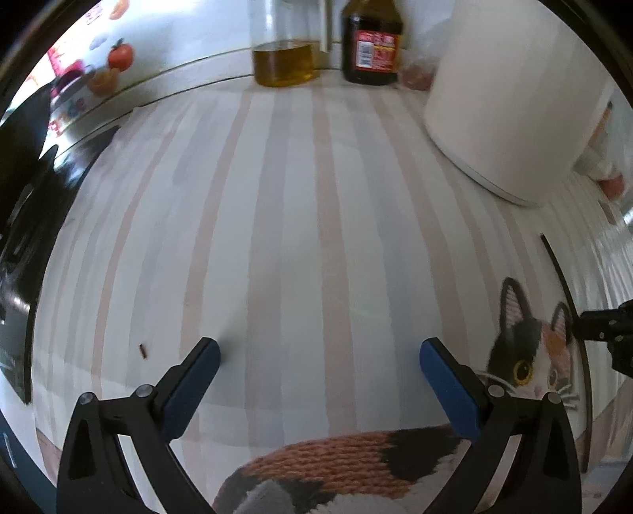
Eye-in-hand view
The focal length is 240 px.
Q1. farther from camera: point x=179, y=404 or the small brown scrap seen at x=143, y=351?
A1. the small brown scrap seen at x=143, y=351

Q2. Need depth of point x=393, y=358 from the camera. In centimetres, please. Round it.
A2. ~10 centimetres

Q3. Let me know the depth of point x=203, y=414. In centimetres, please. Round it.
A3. ~8 centimetres

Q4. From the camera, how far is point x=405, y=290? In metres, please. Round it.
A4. ~0.11 metres

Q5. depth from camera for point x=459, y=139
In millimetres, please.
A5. ~139 millimetres

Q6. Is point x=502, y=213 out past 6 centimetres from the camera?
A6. yes

